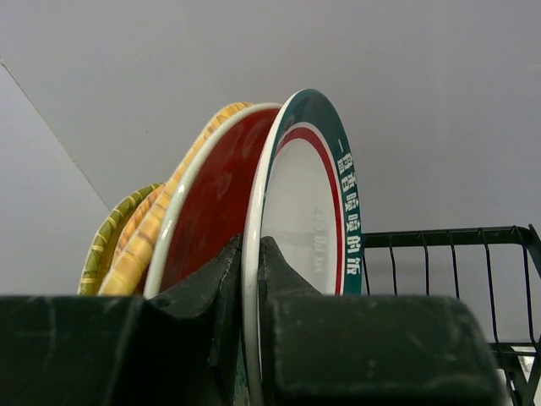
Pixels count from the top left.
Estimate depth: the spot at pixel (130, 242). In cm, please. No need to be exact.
About 12 cm.
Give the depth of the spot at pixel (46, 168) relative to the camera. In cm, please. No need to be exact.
About 35 cm.
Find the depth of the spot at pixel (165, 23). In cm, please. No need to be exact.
About 27 cm.
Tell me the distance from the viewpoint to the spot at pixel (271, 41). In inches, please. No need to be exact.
About 11 in.
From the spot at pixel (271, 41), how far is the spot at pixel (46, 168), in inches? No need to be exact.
About 11 in.
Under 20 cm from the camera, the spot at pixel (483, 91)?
No.
